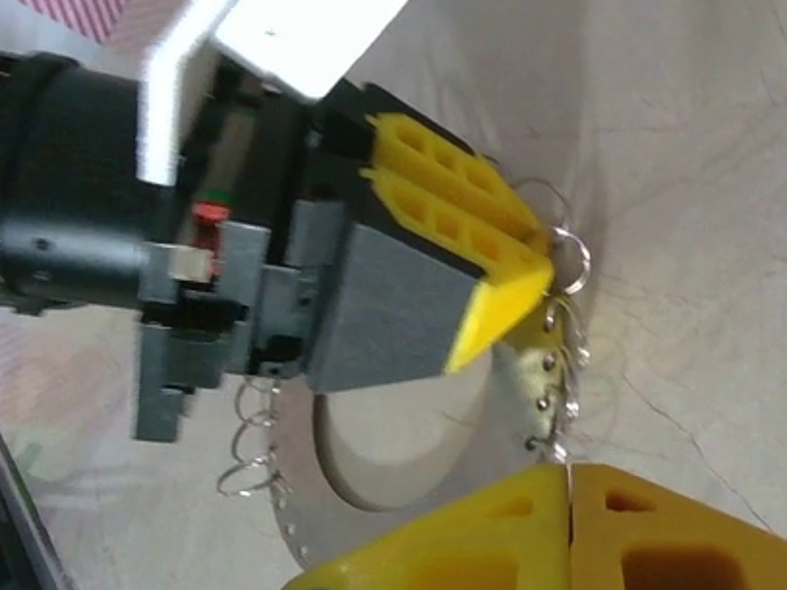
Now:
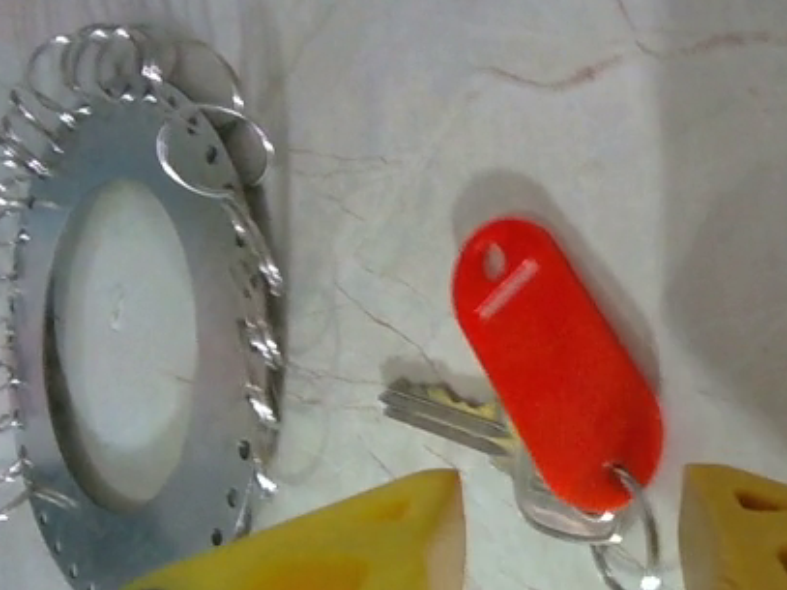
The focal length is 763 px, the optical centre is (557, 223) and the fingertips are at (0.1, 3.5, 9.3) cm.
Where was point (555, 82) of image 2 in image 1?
out of view
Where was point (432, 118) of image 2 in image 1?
[732, 280]
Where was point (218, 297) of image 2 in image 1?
[510, 365]
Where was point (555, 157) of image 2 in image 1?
out of view
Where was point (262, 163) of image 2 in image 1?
[577, 275]
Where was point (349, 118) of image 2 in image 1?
[660, 264]
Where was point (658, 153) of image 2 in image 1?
out of view
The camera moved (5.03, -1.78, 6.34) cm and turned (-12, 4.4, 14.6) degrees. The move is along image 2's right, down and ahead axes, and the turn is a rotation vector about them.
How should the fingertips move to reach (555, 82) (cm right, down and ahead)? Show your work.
Match in image 1: out of view, so can't triangulate
Depth ~ 12.1 cm
Right of the camera = (x - centre x) * depth / focal length = (555 - 557) * 12.1 / 763 = 0.0 cm
Down from the camera = (y - centre y) * depth / focal length = (82 - 223) * 12.1 / 763 = -2.2 cm
From the fingertips = (right, down, depth) - fingertips = (0.0, -2.2, 12.1) - (0.1, 3.5, 9.3) = (-0.1, -5.7, 2.8) cm
Between the fingers? no
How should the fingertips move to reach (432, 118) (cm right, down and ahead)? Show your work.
Match in image 1: (732, 280)
Lens distortion: small
Without the rotation = (732, 280) rotated by (12, -4.4, -14.6) degrees = (662, 83)
Disparity in x = 662 - 432 = 230 px
Pixels from centre = 662 - 557 = 105 px
Depth = (focal length * move right - pixels from centre * move ahead) / disparity = (763 * 5.03 - 105 * 6.34) / 230 = (3837.89 - 665.7) / 230 = 3172.19 / 230 = 13.8 cm
Right of the camera = (x - centre x) * depth / focal length = (432 - 557) * 13.8 / 763 = -2.3 cm
Down from the camera = (y - centre y) * depth / focal length = (118 - 223) * 13.8 / 763 = -1.9 cm
From the fingertips = (right, down, depth) - fingertips = (-2.3, -1.9, 13.8) - (0.1, 3.5, 9.3) = (-2.4, -5.4, 4.5) cm
Between the fingers? no
